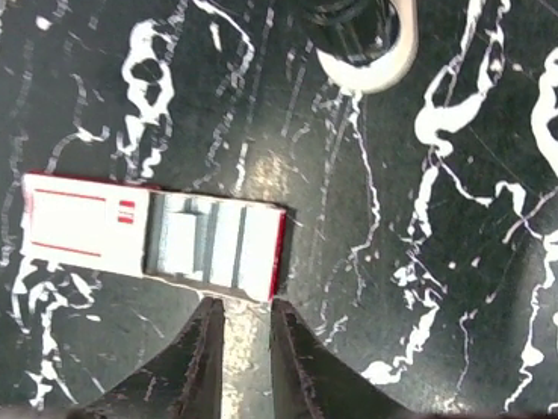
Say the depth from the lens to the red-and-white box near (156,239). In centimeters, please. 25.7 cm.
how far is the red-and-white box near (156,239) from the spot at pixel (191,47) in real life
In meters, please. 0.084 m.
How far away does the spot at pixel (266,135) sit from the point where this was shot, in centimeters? 24.8 cm.
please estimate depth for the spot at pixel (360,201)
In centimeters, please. 23.6 cm.
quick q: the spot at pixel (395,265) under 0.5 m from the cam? Yep.
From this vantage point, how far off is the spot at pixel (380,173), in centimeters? 23.3 cm.
